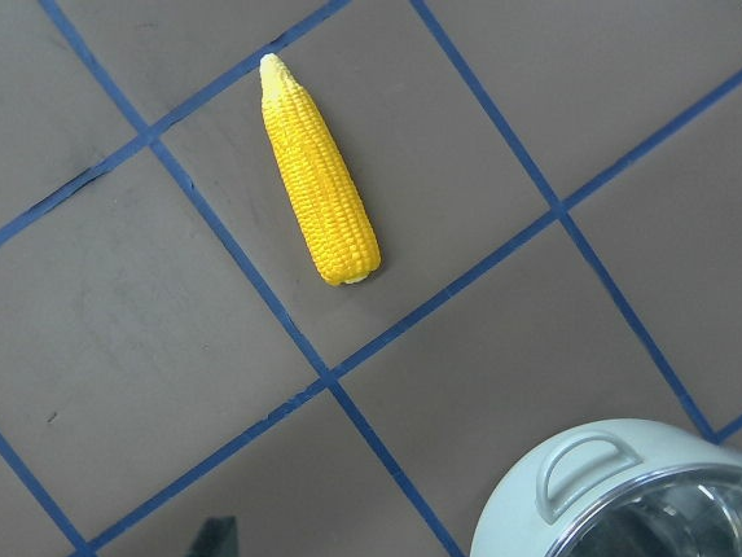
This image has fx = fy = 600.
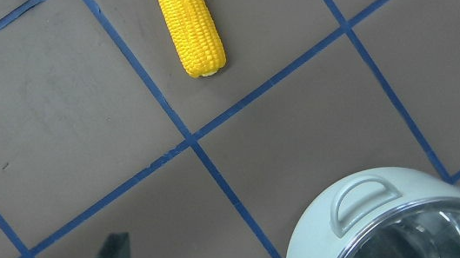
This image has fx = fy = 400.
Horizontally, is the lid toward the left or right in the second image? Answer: right
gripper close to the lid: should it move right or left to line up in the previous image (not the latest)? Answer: right
